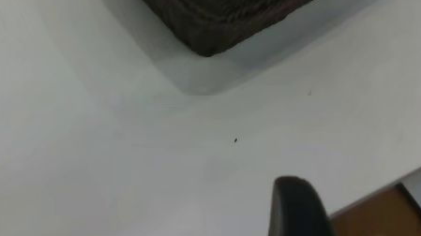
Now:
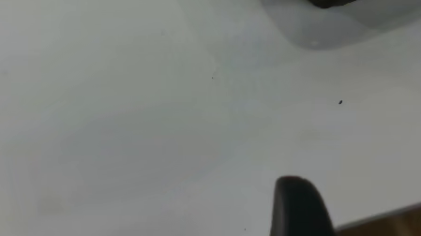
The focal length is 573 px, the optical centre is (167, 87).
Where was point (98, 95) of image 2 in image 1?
[6, 172]
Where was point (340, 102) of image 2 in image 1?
[235, 140]
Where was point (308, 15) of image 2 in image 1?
[194, 65]
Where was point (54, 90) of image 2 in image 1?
out of view
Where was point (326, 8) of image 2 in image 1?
[210, 56]
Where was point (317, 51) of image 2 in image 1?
[207, 96]
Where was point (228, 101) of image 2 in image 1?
[133, 157]
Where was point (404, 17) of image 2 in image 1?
[278, 55]
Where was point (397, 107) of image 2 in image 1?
[284, 136]
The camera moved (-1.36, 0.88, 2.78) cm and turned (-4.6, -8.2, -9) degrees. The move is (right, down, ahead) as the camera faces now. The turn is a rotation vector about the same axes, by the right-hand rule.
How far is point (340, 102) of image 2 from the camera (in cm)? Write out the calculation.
In image 1: (235, 140)
Lens distortion: small
With the camera's turn undone = (235, 140) rotated by (4.6, 8.2, 9) degrees = (314, 111)
Parallax in x = 314 - 340 = -26 px
Pixels from centre = 314 - 167 = 147 px
Depth = (focal length * move right - pixels from centre * move ahead) / parallax = (573 * (-1.36) - 147 * 2.78) / (-26) = (-779.28 - 408.66) / (-26) = -1187.94 / (-26) = 45.7 cm
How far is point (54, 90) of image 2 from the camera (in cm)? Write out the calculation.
In image 1: out of view, so can't triangulate
Estimated depth ≈ 48.0 cm
